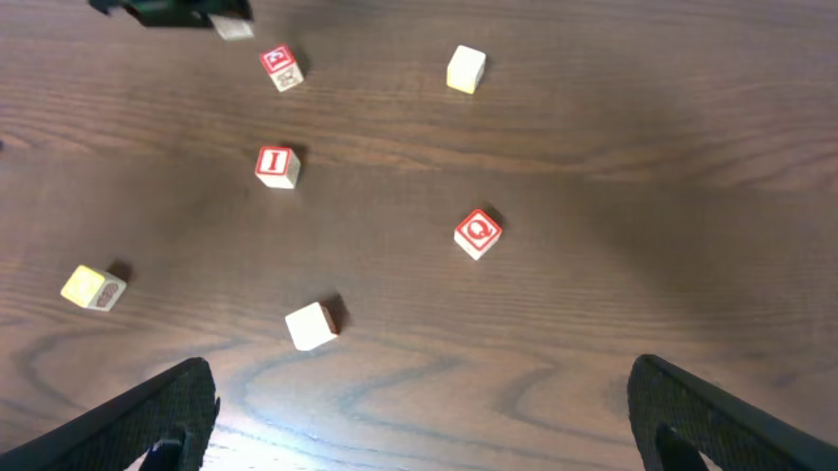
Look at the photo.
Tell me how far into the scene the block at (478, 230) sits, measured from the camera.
37.3 cm.
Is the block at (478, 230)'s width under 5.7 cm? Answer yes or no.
Yes.
